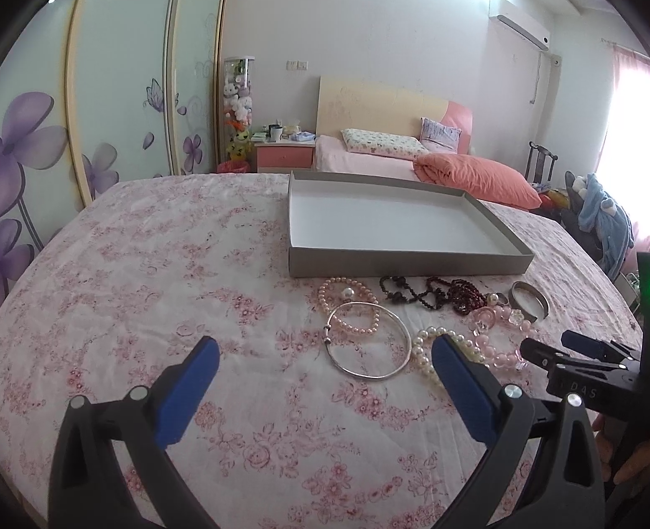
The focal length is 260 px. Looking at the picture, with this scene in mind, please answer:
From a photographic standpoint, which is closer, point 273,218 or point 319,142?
point 273,218

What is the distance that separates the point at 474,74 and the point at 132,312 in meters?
2.869

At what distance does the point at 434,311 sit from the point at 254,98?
224.7 centimetres

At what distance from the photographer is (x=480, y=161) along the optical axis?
1183 mm

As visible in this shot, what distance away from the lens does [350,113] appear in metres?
1.881

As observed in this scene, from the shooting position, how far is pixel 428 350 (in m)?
0.189

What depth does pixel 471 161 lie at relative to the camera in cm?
116.6

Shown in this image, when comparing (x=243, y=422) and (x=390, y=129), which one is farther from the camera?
(x=390, y=129)

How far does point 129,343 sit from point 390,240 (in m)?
0.299

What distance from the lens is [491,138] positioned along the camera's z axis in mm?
2062

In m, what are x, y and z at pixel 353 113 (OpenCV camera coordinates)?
(0.239, -1.264, 1.883)

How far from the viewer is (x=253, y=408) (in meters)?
0.142

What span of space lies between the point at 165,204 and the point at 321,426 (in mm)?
377

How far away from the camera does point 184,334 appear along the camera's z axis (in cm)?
17.7

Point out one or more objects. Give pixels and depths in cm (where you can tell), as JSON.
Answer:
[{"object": "orange pillow", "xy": [478, 183], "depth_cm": 108.2}, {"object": "white pearl bracelet", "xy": [428, 346]}]

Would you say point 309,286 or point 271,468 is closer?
point 271,468

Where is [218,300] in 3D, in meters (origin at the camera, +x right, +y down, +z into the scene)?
(-0.093, 0.031, 0.209)

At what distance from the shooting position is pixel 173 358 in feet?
0.521
